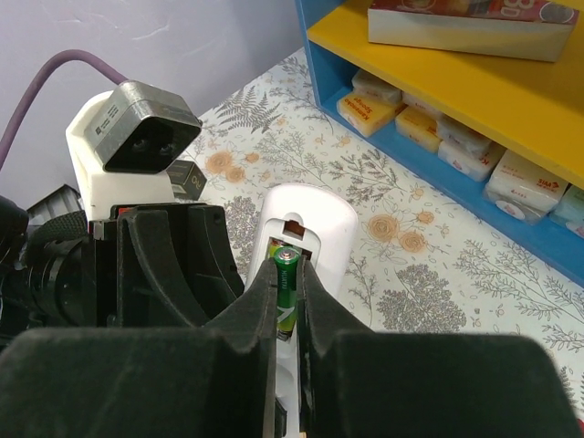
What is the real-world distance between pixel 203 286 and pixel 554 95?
364mm

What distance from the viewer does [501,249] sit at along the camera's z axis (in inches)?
16.56

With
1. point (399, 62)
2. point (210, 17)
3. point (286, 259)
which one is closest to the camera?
point (286, 259)

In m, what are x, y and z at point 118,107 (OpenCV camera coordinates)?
(-0.079, -0.052, 0.161)

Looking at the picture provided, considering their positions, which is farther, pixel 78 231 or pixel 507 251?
pixel 507 251

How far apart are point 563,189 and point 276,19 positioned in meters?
0.529

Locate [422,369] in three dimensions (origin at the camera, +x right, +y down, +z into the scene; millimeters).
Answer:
(12, 13, 32)

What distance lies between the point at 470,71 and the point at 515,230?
18.9 centimetres

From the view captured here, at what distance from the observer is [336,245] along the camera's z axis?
148mm

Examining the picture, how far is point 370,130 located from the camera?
1.688ft

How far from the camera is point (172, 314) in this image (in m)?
0.163

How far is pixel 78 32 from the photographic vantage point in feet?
1.564

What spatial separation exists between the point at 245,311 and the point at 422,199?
425mm

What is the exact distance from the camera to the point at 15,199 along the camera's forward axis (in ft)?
1.900

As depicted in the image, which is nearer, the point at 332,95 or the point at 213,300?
the point at 213,300

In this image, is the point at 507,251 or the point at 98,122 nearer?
the point at 98,122

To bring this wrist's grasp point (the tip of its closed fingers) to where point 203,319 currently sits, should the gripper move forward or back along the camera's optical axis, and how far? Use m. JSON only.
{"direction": "forward", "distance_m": 0.020}

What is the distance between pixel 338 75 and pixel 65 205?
0.506 metres

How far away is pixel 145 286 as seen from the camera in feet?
0.557

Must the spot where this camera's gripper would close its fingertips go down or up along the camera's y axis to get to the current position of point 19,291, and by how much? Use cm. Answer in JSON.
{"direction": "down", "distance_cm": 2.2}

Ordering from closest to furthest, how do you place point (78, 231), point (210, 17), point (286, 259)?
point (286, 259)
point (78, 231)
point (210, 17)

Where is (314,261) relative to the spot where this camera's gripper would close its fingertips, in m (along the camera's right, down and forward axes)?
(0.011, -0.003, 0.000)

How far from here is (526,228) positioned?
41.4 cm

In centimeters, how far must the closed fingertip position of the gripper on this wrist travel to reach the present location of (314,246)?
1.4

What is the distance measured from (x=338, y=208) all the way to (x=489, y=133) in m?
0.267

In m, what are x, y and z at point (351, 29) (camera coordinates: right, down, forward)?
(0.074, -0.241, 0.443)

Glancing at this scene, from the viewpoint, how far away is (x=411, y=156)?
494 mm
